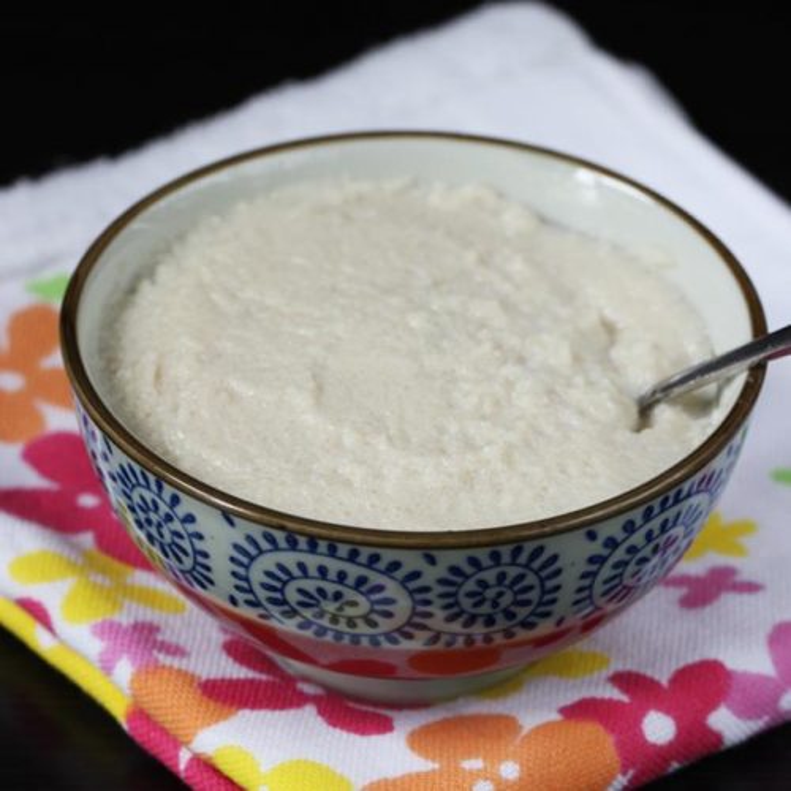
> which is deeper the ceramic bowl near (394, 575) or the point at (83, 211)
point at (83, 211)
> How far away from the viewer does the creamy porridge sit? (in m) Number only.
0.416
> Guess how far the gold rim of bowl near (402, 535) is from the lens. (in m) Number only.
0.364
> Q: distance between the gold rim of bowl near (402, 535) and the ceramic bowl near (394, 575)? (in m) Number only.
0.009
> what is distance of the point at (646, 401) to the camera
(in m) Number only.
0.417
